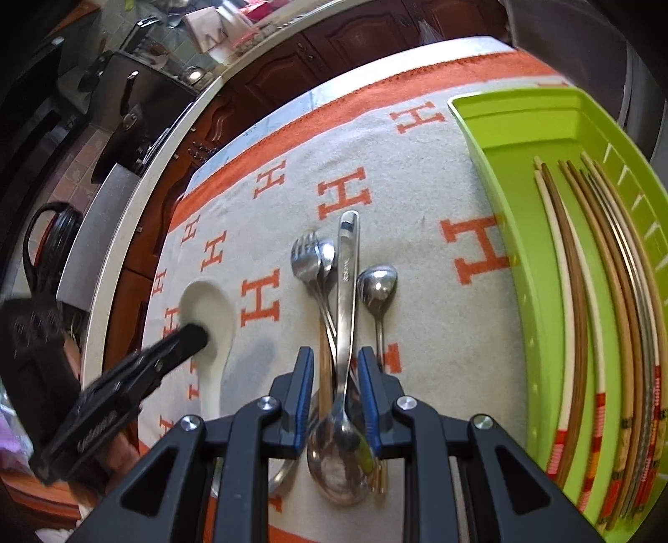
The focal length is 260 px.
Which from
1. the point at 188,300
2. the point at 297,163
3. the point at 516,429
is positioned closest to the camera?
the point at 516,429

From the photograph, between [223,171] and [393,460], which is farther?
[223,171]

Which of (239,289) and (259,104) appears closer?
(239,289)

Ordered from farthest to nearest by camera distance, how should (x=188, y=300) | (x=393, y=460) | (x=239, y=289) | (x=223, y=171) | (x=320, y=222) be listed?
1. (x=223, y=171)
2. (x=239, y=289)
3. (x=320, y=222)
4. (x=188, y=300)
5. (x=393, y=460)

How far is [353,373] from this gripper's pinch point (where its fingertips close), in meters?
0.019

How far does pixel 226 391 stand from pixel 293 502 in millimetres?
110

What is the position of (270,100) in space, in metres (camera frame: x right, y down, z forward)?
(-0.257, -0.749, 0.794)

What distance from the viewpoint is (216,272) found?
0.260 metres

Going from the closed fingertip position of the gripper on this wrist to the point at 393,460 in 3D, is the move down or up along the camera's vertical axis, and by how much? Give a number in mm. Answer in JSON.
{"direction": "down", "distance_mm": 58}

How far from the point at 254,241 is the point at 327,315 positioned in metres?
0.125

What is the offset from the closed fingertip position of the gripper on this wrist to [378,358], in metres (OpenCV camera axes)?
(0.024, 0.004, 0.012)

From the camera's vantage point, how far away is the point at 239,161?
0.342 m

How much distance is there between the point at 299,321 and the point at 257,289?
0.194 ft

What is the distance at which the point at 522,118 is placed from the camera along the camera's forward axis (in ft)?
0.367

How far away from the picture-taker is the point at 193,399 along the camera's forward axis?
216mm

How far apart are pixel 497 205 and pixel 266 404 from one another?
5.38 inches

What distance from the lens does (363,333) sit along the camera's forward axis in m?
0.152

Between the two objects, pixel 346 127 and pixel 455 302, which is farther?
pixel 346 127

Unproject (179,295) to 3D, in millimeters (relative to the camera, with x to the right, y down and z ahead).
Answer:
(-207, 9, 296)

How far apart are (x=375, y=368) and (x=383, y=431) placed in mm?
32

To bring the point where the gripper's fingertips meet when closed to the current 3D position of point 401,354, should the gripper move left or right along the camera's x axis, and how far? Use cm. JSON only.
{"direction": "right", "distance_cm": 3.6}

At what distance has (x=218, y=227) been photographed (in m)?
0.294

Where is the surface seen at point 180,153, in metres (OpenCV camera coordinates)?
(-0.417, -0.363, 0.525)

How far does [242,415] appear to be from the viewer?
0.070 meters

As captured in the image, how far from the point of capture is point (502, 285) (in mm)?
118

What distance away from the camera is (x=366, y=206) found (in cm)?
18.4

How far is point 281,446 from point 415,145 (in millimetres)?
217
